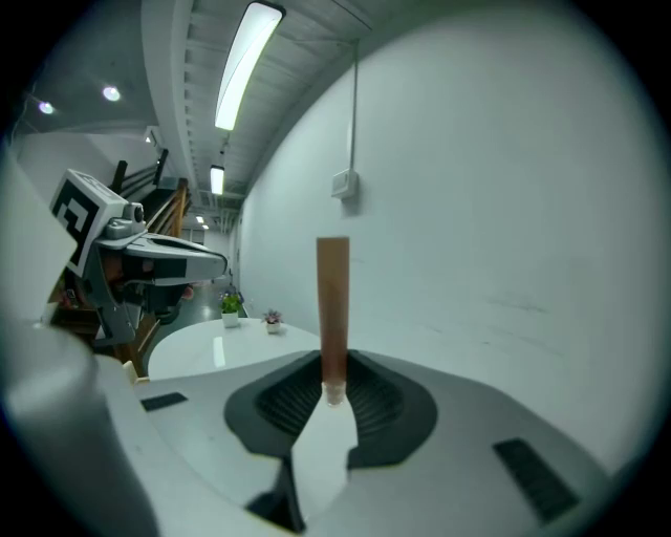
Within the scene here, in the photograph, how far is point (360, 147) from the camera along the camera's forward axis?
1.594 ft

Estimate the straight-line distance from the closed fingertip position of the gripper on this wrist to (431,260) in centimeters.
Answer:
31.9

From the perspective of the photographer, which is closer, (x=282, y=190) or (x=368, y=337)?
(x=368, y=337)

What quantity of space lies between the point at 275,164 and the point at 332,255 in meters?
1.72

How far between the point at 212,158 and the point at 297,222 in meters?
2.59

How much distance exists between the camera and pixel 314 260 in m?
0.71

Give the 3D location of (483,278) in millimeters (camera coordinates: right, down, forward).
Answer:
(283, 15, 240)

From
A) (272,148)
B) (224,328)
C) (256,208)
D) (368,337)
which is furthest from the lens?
(256,208)

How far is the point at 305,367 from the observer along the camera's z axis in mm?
85

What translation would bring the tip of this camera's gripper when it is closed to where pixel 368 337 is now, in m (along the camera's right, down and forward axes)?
(0.103, 0.151, 0.354)

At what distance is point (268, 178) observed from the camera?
144.5 centimetres

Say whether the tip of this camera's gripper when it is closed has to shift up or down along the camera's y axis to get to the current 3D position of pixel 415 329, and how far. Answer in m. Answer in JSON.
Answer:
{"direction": "down", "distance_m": 0.090}

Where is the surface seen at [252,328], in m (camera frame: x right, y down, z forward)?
(-0.365, 0.249, 0.610)

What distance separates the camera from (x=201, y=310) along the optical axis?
2.31 m

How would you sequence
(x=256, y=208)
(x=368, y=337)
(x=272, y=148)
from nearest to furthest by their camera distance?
(x=368, y=337), (x=272, y=148), (x=256, y=208)

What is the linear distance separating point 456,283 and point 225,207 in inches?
196.03

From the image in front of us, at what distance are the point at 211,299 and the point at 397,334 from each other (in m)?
3.99

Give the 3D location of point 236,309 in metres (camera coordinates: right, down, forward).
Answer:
(-0.420, 0.163, 0.587)

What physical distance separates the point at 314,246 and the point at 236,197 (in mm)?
3650

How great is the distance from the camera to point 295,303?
0.86 metres

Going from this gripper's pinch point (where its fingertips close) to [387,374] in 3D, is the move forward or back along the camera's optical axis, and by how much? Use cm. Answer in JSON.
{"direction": "back", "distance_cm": 3.7}

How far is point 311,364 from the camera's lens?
91 millimetres

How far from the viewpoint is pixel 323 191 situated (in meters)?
0.66

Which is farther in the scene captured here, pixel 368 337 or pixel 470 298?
pixel 368 337

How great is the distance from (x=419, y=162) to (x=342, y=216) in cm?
31.1

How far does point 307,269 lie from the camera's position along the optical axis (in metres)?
0.75
